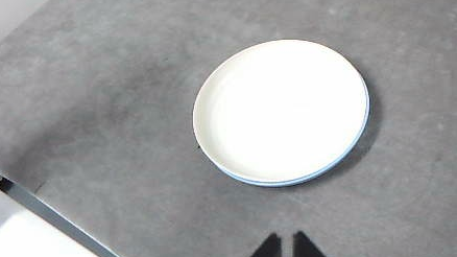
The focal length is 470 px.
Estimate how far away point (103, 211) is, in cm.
55.1
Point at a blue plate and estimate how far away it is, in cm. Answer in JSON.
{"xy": [360, 124], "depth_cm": 50.3}
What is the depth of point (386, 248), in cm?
44.7
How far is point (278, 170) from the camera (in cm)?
50.8
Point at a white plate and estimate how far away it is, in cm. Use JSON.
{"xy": [279, 110], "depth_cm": 56.0}
